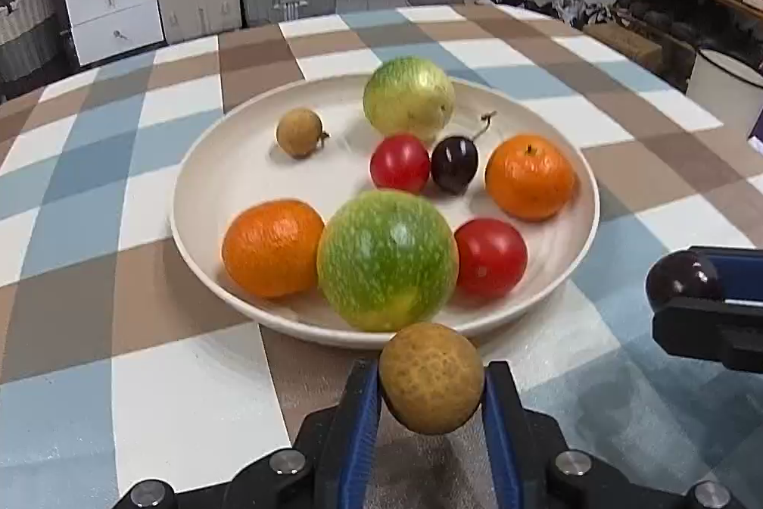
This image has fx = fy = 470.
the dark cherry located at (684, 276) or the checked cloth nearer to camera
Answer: Closer: the dark cherry
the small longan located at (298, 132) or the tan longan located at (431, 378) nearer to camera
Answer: Closer: the tan longan
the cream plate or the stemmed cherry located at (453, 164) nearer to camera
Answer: Closer: the cream plate
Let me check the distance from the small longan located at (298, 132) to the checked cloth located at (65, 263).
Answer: About 17.9 centimetres, straight-line.
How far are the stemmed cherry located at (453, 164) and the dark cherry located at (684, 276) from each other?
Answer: The distance is about 16.5 centimetres.
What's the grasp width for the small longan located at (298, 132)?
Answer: Around 3.4 centimetres, I'd say.
